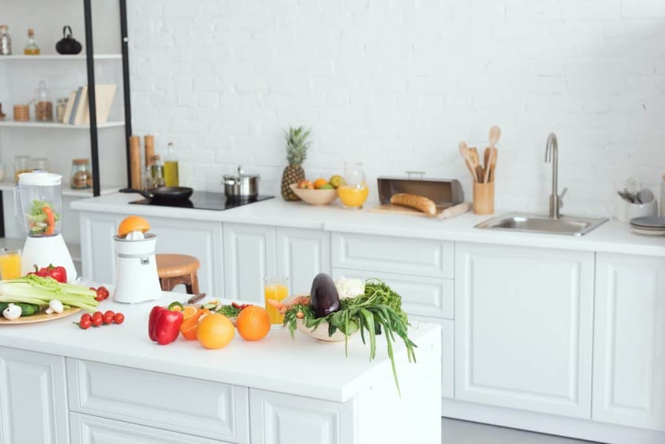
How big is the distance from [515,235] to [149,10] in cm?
286

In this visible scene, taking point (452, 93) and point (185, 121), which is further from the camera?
point (185, 121)

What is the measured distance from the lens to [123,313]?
10.0 feet

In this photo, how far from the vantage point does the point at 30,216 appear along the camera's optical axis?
323 cm

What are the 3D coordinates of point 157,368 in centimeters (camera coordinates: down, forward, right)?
(41, 257, -49)

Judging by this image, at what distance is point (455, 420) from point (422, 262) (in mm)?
794

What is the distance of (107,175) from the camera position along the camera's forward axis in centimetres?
600

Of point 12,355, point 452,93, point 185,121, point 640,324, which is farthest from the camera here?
point 185,121

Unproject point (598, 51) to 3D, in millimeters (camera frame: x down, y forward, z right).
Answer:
(-821, 4414, 1279)

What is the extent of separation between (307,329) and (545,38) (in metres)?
2.52

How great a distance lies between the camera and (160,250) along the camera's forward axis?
16.9 ft

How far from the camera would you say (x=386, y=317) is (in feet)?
8.21

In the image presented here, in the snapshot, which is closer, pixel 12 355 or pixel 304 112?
pixel 12 355

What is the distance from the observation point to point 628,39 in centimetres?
434

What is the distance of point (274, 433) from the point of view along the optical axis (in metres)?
2.50

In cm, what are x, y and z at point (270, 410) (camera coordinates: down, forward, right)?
(51, 249, -17)

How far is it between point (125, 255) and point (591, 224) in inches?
91.5

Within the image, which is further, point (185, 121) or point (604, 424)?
point (185, 121)

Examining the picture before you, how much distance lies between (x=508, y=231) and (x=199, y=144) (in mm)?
2281

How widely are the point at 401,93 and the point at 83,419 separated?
275 cm

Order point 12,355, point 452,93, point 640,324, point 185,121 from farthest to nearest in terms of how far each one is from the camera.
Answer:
point 185,121
point 452,93
point 640,324
point 12,355

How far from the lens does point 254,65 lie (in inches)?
212

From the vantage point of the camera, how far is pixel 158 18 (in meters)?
5.66
